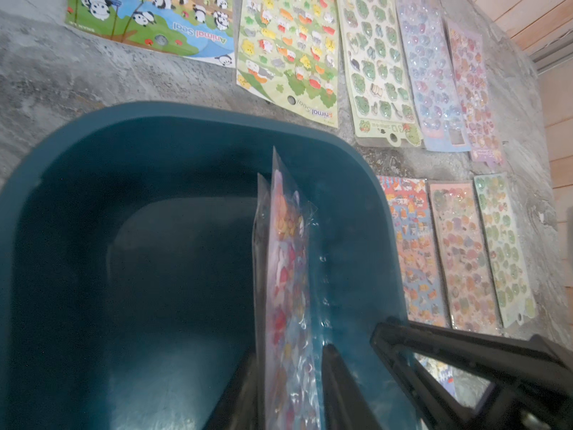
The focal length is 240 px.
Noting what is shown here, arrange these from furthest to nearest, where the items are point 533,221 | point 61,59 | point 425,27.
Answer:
point 533,221
point 425,27
point 61,59

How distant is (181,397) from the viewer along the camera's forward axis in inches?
5.19

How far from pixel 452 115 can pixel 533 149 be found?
0.828 feet

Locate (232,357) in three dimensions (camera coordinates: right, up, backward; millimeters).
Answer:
(-33, -82, -146)

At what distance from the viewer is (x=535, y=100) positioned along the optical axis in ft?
1.497

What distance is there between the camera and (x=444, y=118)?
0.968 ft

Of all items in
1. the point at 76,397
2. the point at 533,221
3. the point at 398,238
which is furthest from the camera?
the point at 533,221

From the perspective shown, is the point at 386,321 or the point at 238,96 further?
the point at 238,96

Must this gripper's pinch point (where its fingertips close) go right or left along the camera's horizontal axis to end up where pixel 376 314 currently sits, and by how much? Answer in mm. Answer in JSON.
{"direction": "right", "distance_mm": 53}

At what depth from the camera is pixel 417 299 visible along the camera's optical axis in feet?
0.767

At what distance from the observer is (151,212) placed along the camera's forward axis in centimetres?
13.6

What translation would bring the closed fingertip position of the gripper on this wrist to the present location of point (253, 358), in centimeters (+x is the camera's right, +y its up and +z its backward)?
(-1.3, 0.5, 1.0)

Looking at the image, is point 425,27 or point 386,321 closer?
point 386,321

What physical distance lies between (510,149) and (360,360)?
0.422 m

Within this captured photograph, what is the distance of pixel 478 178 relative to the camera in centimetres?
31.2

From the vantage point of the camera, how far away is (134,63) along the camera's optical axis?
0.152 m

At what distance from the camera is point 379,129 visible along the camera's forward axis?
24.0cm

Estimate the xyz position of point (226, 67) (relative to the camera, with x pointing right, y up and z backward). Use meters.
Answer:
(-0.043, 0.100, -0.178)

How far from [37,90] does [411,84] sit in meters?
0.320

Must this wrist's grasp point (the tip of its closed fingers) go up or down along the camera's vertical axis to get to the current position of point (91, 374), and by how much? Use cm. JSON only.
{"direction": "down", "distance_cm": 1.8}

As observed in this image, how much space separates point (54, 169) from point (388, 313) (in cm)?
16.2

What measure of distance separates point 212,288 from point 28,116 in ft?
0.413

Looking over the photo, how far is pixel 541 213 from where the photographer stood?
1.301 ft

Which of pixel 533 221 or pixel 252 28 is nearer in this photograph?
pixel 252 28

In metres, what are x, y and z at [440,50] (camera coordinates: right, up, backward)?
(0.200, 0.199, -0.313)

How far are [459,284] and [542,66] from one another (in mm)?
531

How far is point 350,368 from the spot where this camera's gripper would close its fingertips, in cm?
8.6
